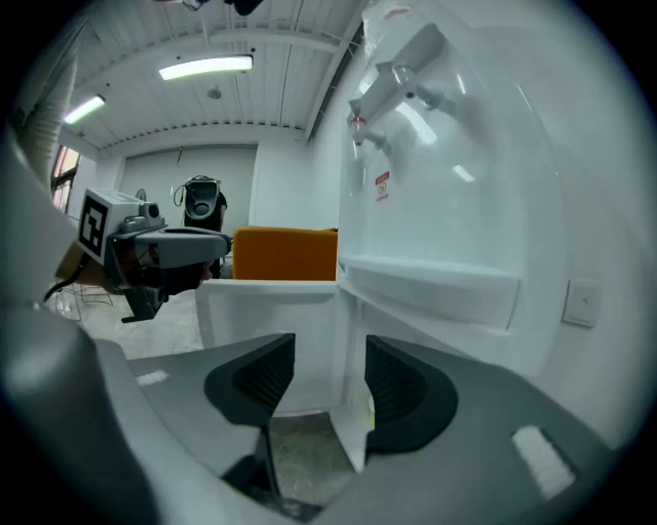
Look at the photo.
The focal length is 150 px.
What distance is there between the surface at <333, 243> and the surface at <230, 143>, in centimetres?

About 339.9 cm apart.

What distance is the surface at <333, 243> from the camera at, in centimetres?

It's 62.3 cm away.

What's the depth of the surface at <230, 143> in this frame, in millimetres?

Roughly 2287 mm from the viewpoint.

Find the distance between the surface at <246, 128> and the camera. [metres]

Somewhere near 2.222 m.

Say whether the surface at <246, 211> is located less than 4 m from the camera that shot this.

yes

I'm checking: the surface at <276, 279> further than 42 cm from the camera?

yes

